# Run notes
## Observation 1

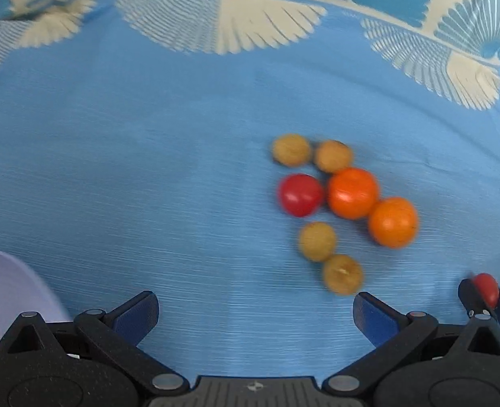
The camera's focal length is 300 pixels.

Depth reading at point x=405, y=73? about 11.2in
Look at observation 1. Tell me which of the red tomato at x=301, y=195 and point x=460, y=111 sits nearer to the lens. the red tomato at x=301, y=195
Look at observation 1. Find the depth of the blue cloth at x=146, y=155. about 8.6in
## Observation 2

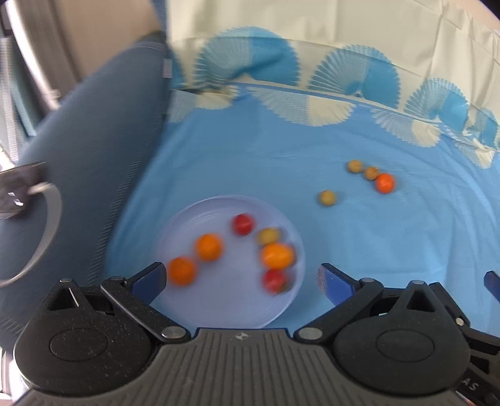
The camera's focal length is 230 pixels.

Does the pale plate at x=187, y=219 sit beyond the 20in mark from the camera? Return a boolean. false
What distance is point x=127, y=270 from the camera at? about 11.7in
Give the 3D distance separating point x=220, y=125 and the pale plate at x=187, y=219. about 9.0in
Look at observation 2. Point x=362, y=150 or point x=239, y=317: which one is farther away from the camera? point x=362, y=150
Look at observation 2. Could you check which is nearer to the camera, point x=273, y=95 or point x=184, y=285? point x=184, y=285
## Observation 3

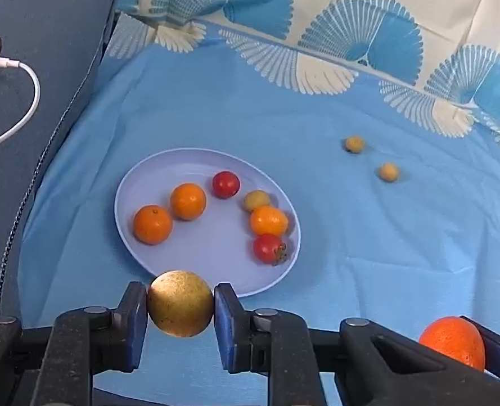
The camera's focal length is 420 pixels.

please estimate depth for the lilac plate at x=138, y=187 about 16.8in
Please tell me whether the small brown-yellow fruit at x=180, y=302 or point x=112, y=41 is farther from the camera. point x=112, y=41
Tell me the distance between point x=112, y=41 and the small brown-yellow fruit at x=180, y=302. about 23.9in
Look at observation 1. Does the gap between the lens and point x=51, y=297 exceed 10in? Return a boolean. false
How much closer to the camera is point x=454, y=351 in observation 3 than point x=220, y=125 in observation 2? 12.1in
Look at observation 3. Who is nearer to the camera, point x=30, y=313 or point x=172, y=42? point x=30, y=313
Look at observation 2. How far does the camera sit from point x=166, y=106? about 19.0in
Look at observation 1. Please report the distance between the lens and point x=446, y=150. about 9.7in
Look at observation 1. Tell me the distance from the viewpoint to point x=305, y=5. about 11.8in
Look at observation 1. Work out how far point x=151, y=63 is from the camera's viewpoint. about 10.0in
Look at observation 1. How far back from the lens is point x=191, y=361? about 6.5in
